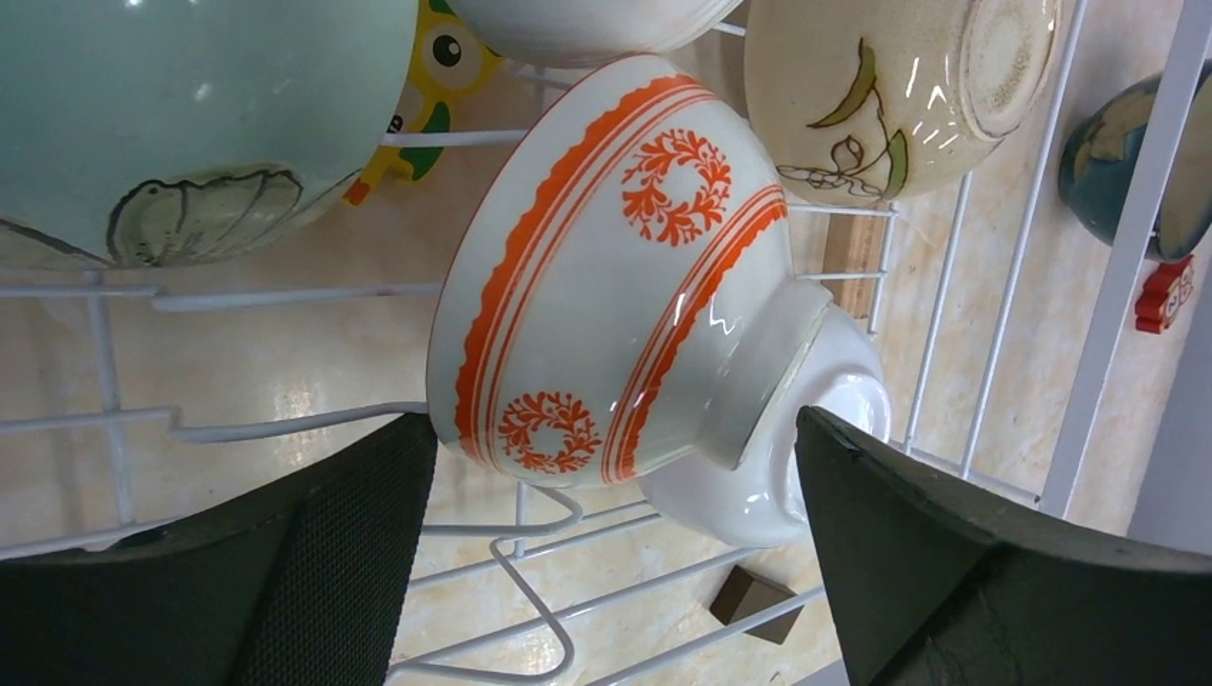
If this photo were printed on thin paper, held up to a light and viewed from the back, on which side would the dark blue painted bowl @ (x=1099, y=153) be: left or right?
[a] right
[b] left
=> b
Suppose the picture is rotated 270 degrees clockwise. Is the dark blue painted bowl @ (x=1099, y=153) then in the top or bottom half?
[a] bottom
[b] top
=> b
